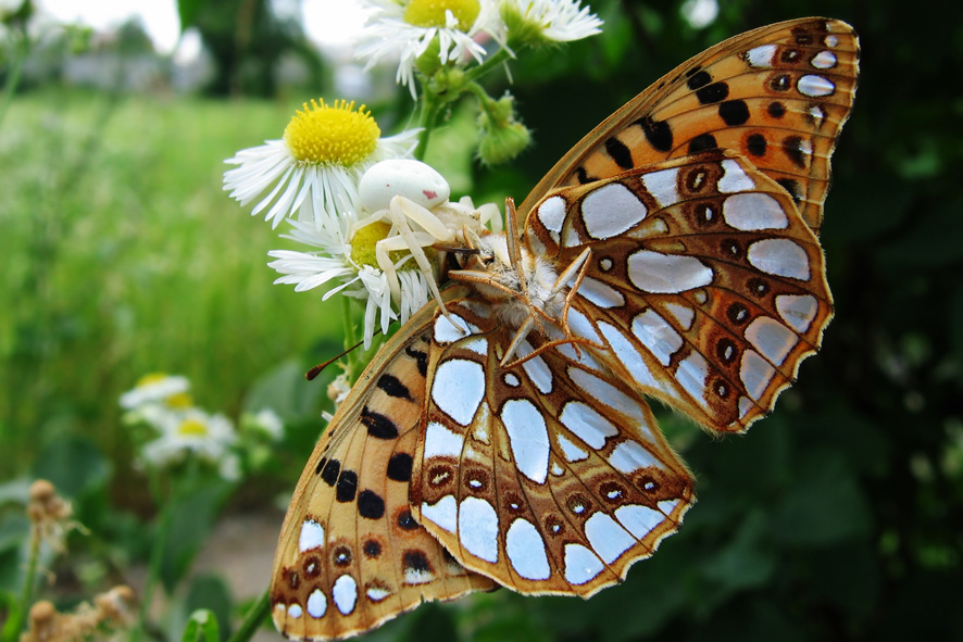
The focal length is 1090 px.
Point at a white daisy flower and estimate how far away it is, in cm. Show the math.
Position in the image: (385, 242)
Endpoints: (296, 290), (493, 205)
Size in the image = √((493 − 296)² + (290 − 205)²) = 215 px
True size ≈ 1.4 cm
Distance = focal length × true size / size in the image = 1090 × 1.4 / 215 = 7.1 cm
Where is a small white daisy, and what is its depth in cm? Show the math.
Position in the image: (313, 163)
Endpoints: (230, 196), (417, 130)
Size in the image = √((417 − 230)² + (196 − 130)²) = 198 px
True size ≈ 1.4 cm
Distance = focal length × true size / size in the image = 1090 × 1.4 / 198 = 7.7 cm
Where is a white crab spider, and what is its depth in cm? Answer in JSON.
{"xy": [416, 216], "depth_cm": 7.1}
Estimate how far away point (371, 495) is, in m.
0.067
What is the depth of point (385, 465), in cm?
6.7
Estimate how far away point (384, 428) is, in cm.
6.7
